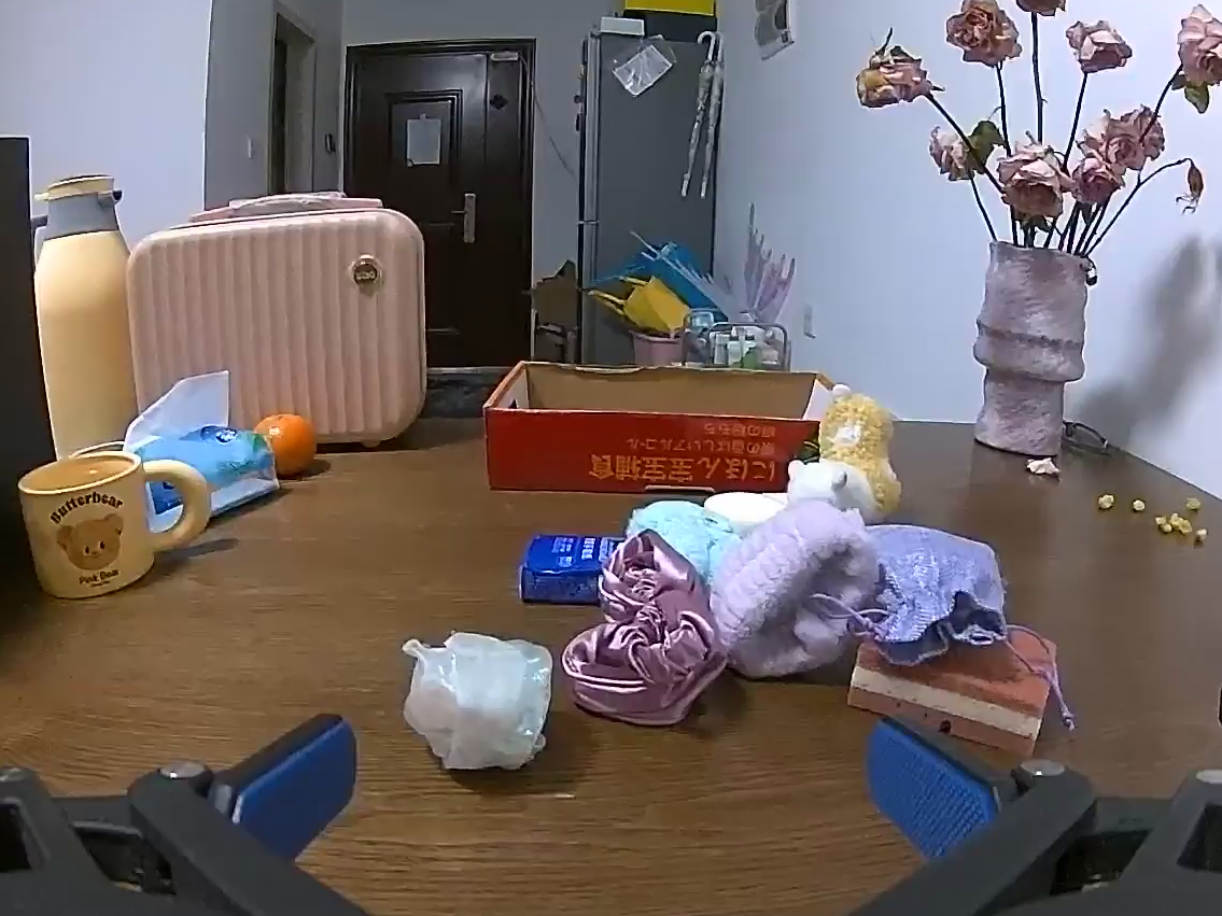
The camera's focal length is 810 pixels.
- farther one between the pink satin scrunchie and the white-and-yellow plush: white-and-yellow plush
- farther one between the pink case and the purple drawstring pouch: pink case
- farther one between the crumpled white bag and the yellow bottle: yellow bottle
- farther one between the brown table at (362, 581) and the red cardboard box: red cardboard box
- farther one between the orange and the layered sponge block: orange
